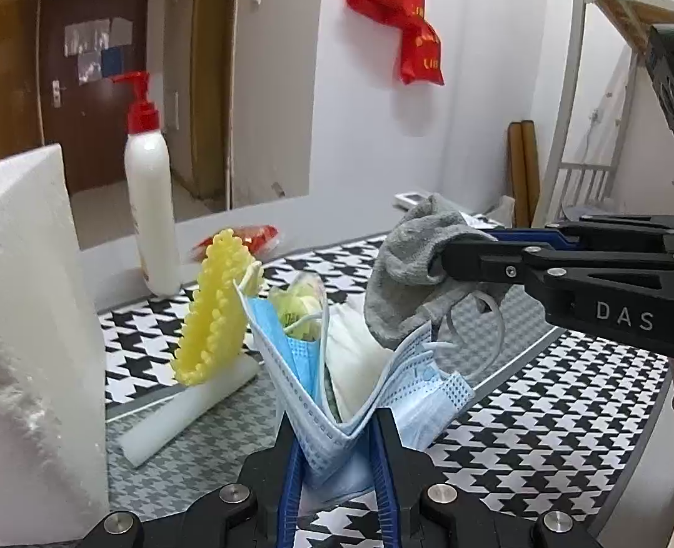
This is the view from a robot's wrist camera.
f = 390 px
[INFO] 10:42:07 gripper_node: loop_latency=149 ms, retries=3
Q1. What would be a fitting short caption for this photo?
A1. Robot grippers tidying a cluttered tabletop

Q2. I want to know how far the houndstooth mat at (521, 436) is from the camera.
A2. 8.5 inches

Q3. what depth is the spot at (585, 495) at
A3. 6.8 inches

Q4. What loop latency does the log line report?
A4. 149 ms

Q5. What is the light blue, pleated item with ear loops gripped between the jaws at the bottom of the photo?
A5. It is a disposable face mask.

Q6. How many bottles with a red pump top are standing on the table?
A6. There is one bottle with a red pump top.

Q7. Tell me how far into the scene the sock at (409, 273) sits, measured from the camera.
A7. 7.2 inches

